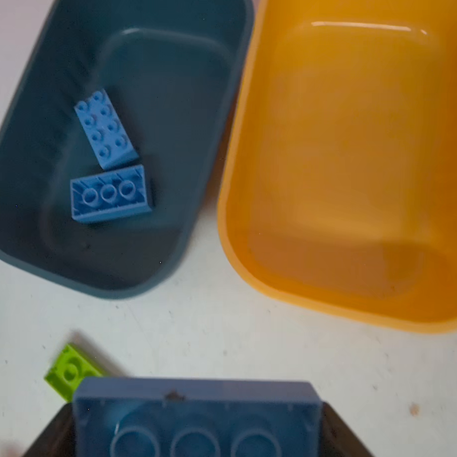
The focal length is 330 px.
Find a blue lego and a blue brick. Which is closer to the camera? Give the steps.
Blue lego: at (109, 196), depth ≈ 27.8 cm
Blue brick: at (198, 449), depth ≈ 8.5 cm
Depths: 8.5 < 27.8
Closer to the camera: blue brick
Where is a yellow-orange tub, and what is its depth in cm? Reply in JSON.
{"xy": [371, 191], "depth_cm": 25.8}
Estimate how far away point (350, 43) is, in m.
0.284
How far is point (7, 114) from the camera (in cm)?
25.5
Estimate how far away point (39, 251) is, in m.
0.277
